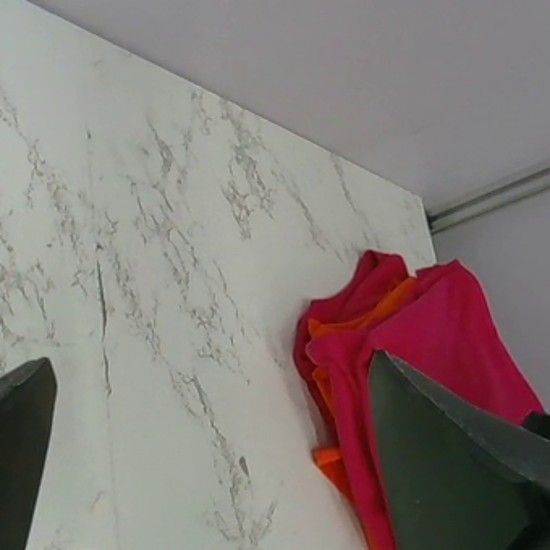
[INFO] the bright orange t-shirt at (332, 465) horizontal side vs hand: right
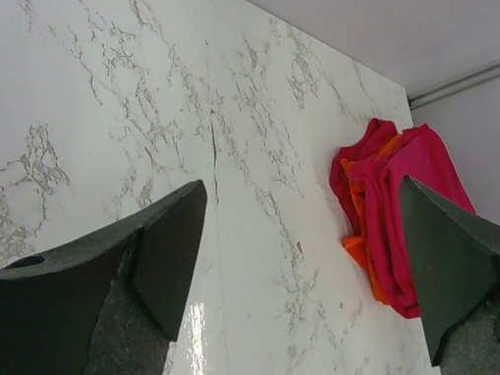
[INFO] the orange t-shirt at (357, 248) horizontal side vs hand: right
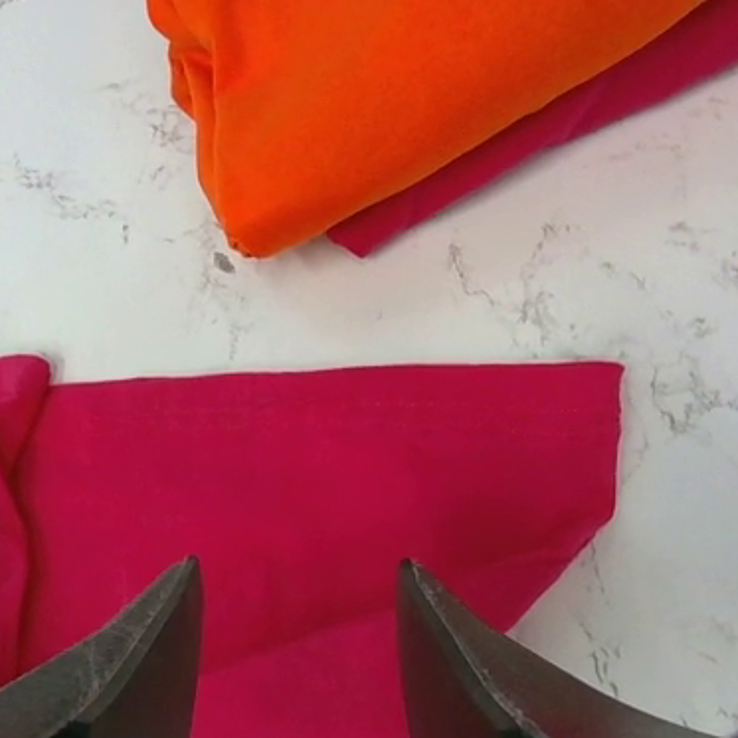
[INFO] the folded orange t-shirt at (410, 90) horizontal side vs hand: right
